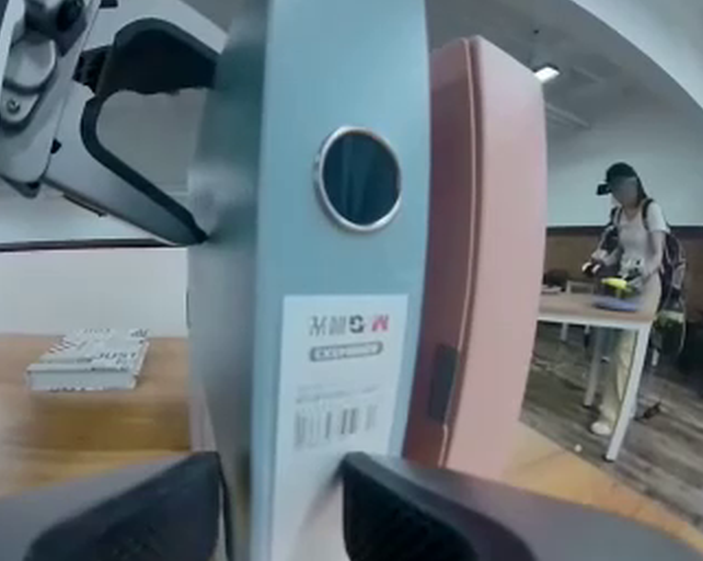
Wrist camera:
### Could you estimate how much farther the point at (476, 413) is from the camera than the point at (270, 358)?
That's about 62 millimetres.

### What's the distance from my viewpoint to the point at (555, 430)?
Roughly 1895 millimetres from the viewpoint.

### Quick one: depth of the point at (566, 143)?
Looks like 4239 millimetres.

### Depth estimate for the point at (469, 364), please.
Approximately 144 millimetres.

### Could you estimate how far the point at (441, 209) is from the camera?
148 millimetres or so.

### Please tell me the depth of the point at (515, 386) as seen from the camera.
Roughly 168 millimetres from the viewpoint.

